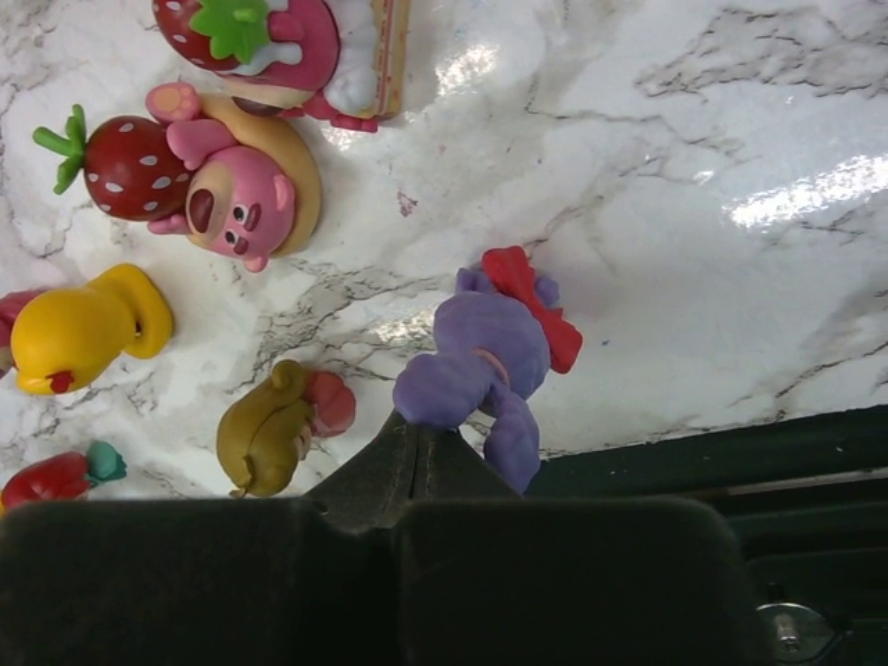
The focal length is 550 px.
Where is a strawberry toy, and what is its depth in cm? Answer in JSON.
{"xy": [136, 181], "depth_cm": 15.3}
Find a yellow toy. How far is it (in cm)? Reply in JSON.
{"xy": [70, 333], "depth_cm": 19.5}
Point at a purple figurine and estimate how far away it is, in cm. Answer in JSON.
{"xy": [501, 333], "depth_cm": 15.1}
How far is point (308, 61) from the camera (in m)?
0.133
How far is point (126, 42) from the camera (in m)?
0.192
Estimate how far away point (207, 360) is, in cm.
24.3
